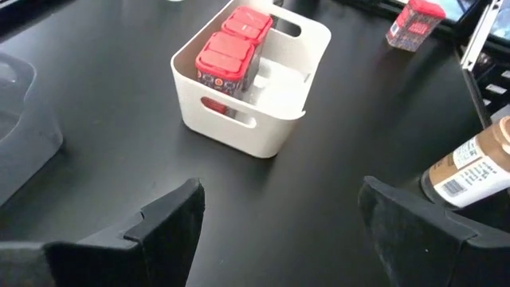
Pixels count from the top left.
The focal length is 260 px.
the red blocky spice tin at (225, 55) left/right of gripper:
Left.
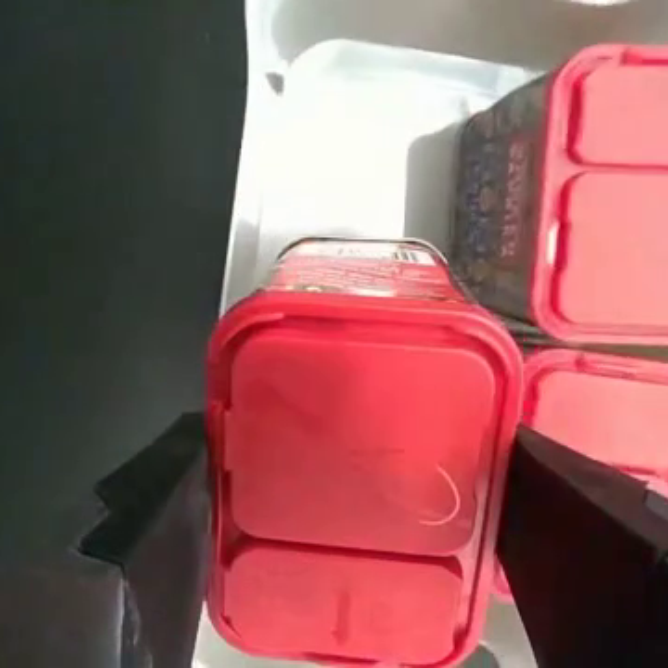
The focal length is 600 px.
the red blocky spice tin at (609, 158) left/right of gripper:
Right.
